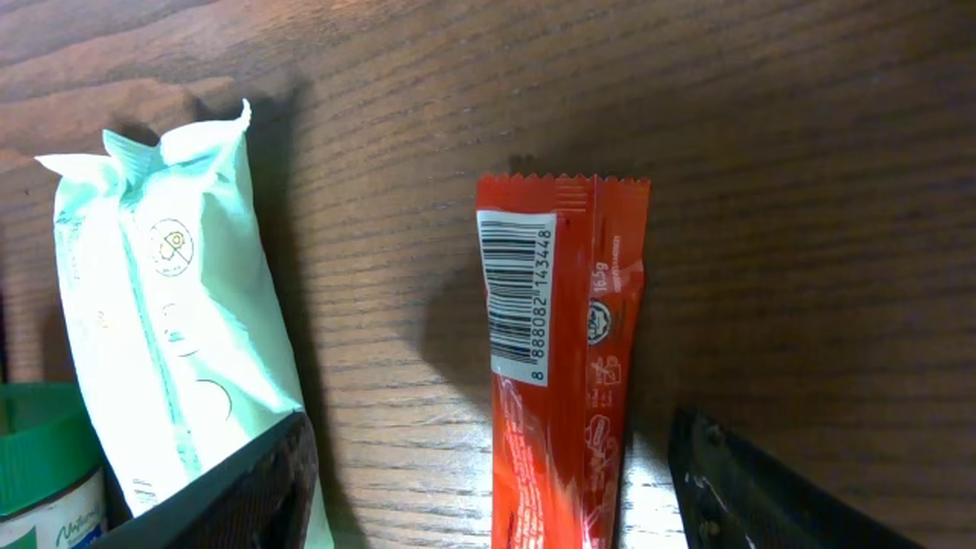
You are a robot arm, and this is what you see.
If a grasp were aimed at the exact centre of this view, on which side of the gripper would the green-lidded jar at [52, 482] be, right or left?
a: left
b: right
a: left
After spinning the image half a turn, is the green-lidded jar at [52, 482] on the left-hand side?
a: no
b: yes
a: no
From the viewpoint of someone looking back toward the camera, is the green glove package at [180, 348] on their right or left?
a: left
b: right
b: right
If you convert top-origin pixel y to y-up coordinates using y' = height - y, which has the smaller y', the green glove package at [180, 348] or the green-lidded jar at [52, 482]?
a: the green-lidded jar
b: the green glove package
a: the green-lidded jar
